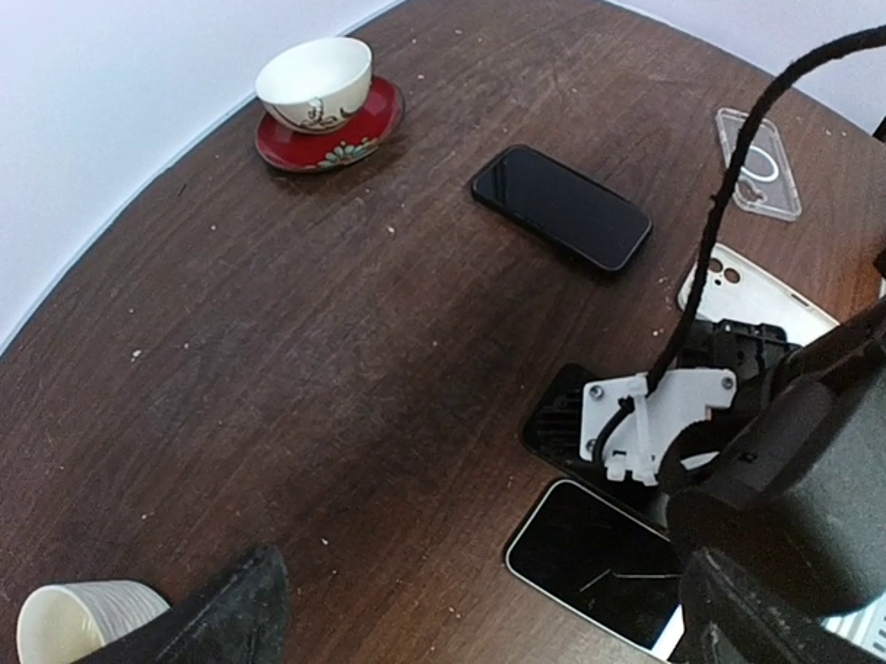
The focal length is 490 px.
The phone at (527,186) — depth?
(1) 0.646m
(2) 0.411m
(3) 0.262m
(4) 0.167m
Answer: 2
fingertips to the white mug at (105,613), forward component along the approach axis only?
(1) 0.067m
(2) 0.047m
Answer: 2
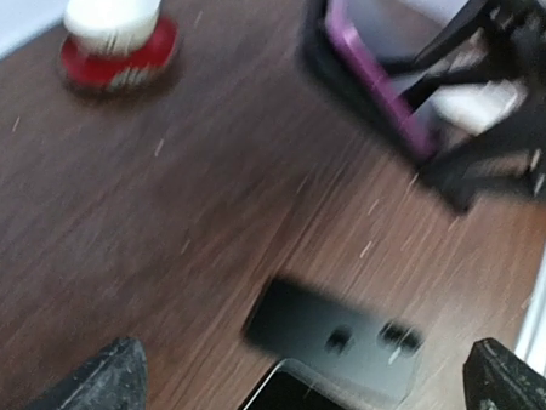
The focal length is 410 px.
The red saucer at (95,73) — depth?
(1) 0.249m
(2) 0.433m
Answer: 2
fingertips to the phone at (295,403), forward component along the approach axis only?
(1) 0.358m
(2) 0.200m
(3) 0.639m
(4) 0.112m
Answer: 4
